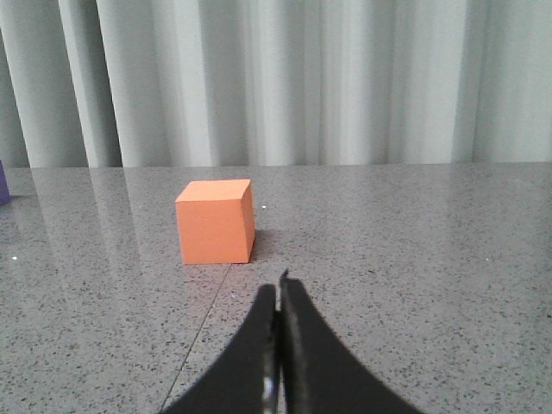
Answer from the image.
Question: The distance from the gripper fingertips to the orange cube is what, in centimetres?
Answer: about 26.3 centimetres

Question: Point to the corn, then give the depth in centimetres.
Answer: not in the image

